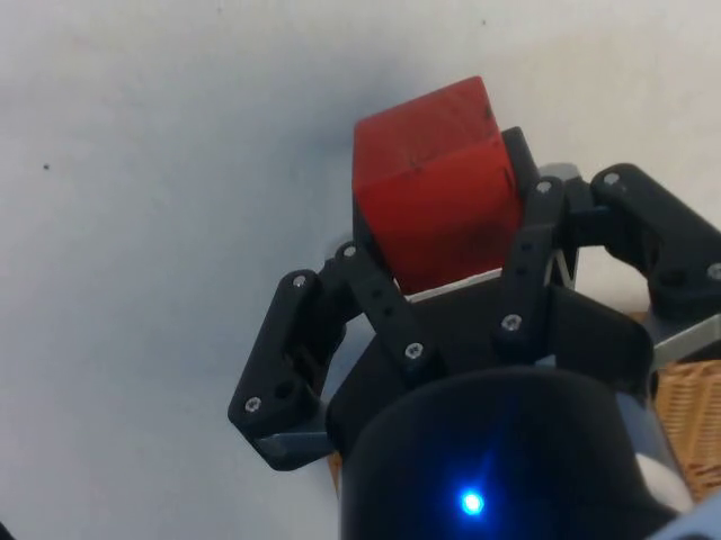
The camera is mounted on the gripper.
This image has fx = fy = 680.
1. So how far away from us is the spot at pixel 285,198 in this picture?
35.6 cm
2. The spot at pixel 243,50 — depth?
30.8 cm
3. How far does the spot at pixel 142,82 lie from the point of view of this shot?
31.9 cm
